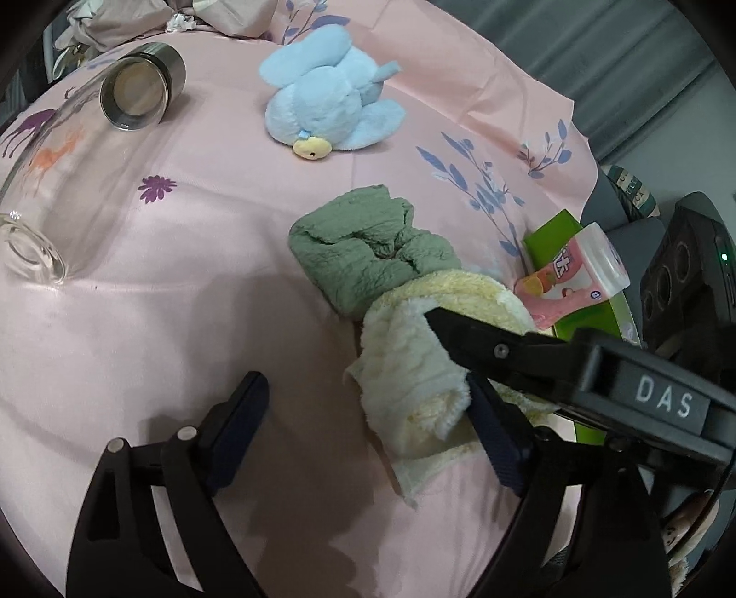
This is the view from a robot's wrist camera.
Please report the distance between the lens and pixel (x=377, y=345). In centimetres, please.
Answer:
11.9
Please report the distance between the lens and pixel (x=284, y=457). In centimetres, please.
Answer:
9.9
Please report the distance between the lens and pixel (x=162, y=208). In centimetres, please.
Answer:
11.6
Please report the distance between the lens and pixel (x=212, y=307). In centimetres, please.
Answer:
11.2
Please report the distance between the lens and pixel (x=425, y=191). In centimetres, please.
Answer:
24.2
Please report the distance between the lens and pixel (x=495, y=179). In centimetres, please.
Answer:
36.2
